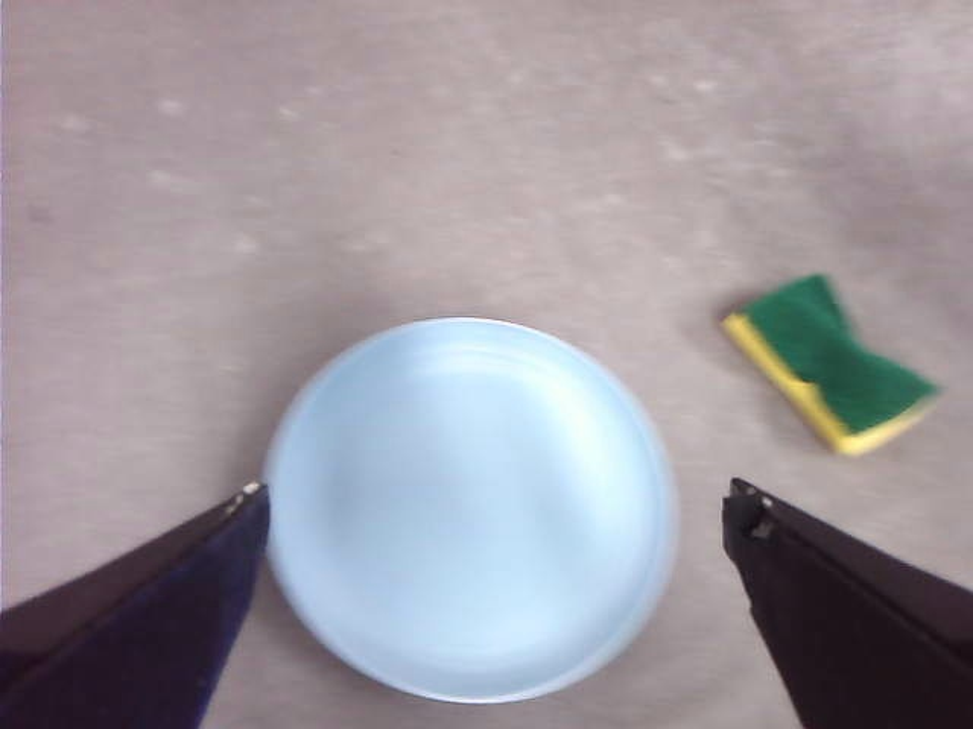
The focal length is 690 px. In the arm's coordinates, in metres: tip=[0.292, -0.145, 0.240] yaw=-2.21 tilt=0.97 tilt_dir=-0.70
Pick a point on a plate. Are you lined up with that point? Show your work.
Plate: at (475, 500)
Spot straight below the gripper: (459, 695)
Gap right in the image ≈ 0.006 m
Gap up in the image ≈ 0.096 m
Image right, in the arm's axes = (cos(yaw), sin(yaw)) = (cos(-2.21), sin(-2.21)) = (-0.597, -0.803)
Image up, in the arm's axes = (-sin(yaw), cos(yaw)) = (0.803, -0.597)
Move = gap right · image right + gap up · image up = 0.006 · (-0.597, -0.803) + 0.096 · (0.803, -0.597) = (0.074, -0.062) m
Goal = tip + move = (0.292, -0.145) + (0.074, -0.062) = (0.366, -0.207) m
Length of the move = √(0.074² + (-0.062)²) = 0.097 m
Lined up (within 0.02 m)? 0.097 ≥ 0.02, so no
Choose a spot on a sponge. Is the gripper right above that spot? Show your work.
Sponge: at (859, 398)
Spot straight below the gripper: (459, 695)
Gap right in the image ≈ 0.221 m
Gap up in the image ≈ 0.154 m
Image right, in the arm's axes = (cos(yaw), sin(yaw)) = (cos(-2.21), sin(-2.21)) = (-0.597, -0.803)
Image up, in the arm's axes = (-sin(yaw), cos(yaw)) = (0.803, -0.597)
Move = gap right · image right + gap up · image up = 0.221 · (-0.597, -0.803) + 0.154 · (0.803, -0.597) = (-0.008, -0.269) m
Goal = tip + move = (0.292, -0.145) + (-0.008, -0.269) = (0.284, -0.414) m
Length of the move = √((-0.008)² + (-0.269)²) = 0.269 m
Lined up (within 0.02 m)? 0.269 ≥ 0.02, so no
